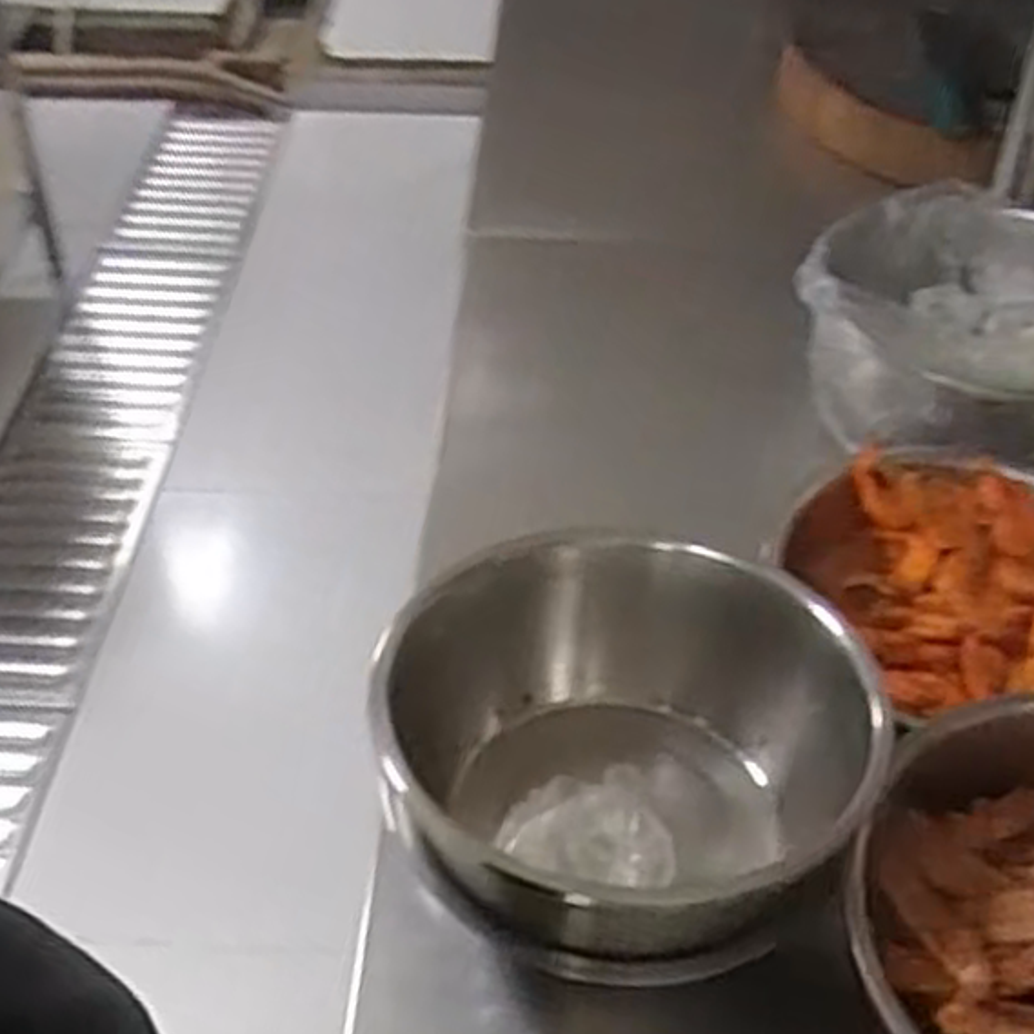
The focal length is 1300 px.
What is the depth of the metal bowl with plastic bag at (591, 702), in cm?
72.8
